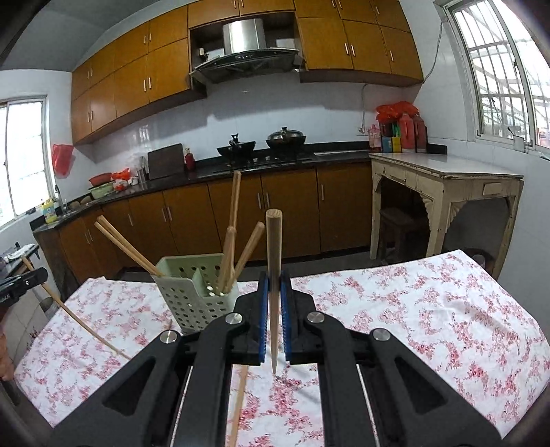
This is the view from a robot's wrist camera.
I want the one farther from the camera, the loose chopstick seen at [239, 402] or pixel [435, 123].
Pixel [435, 123].

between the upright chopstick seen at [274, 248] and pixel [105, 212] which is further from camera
Pixel [105, 212].

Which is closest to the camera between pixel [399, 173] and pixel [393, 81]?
Pixel [399, 173].

